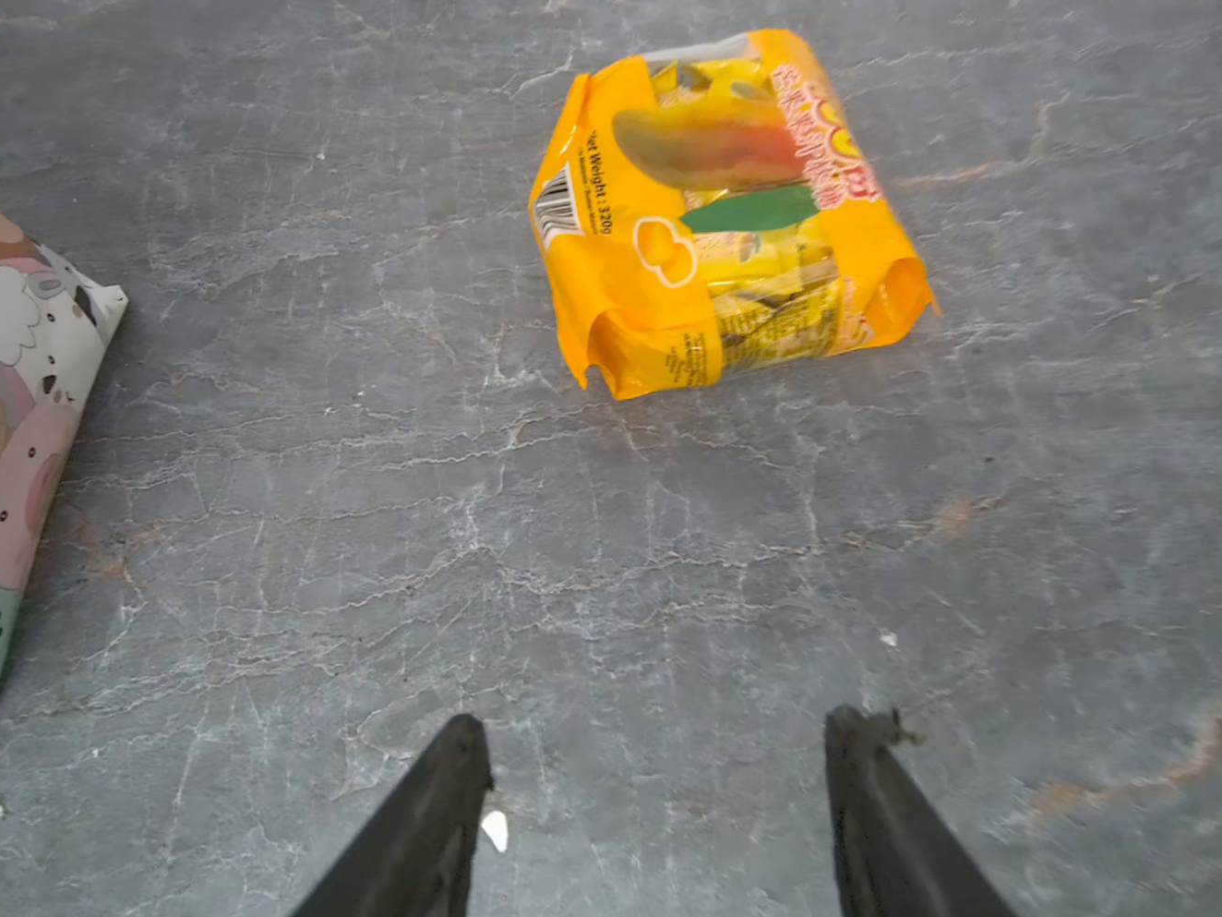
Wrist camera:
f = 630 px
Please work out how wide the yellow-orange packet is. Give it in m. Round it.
About 0.13m across.
